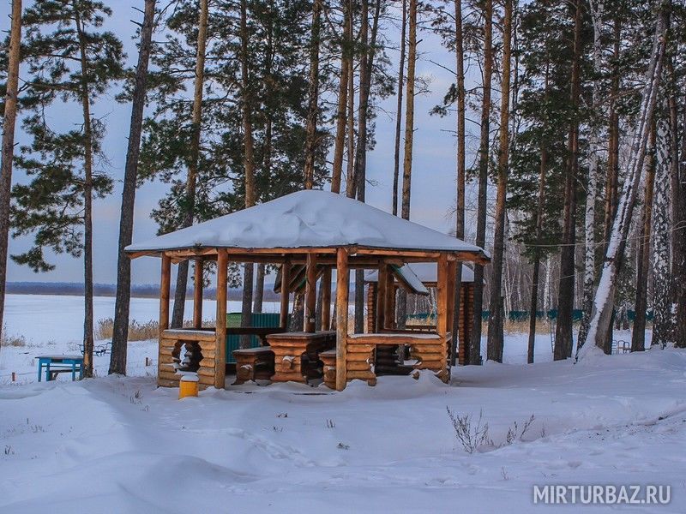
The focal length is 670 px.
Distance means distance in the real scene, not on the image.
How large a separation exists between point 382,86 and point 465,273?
22.1ft

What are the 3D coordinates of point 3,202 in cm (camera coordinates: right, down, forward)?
(-673, -108, 1340)

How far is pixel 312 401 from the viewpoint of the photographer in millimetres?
10359

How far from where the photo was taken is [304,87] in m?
20.2

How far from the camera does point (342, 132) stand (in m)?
17.9

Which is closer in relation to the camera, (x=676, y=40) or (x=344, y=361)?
(x=344, y=361)

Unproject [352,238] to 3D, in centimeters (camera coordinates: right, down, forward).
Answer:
(16, -30, 1081)

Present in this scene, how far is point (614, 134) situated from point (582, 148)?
341 cm

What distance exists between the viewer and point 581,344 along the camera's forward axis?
15.2 meters

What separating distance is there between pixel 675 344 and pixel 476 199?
514 inches

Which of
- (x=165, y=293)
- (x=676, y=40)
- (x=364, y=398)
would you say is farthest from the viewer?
(x=676, y=40)

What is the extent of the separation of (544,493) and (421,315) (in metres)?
47.8

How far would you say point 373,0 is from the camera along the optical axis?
20.2 metres

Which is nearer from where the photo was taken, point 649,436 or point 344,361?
point 649,436

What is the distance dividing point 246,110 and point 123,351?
7256 mm

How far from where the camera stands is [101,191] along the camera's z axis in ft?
61.9

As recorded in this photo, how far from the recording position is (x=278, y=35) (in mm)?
18578

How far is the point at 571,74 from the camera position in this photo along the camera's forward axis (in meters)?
20.5

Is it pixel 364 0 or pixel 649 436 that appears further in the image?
pixel 364 0

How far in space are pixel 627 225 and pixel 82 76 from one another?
44.2 ft

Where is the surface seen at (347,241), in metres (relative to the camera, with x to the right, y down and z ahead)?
(0.08, -0.25, 10.73)

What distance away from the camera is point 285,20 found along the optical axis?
59.4ft

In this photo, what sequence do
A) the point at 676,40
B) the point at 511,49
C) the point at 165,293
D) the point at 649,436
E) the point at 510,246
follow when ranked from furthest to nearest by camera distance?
the point at 510,246
the point at 511,49
the point at 676,40
the point at 165,293
the point at 649,436
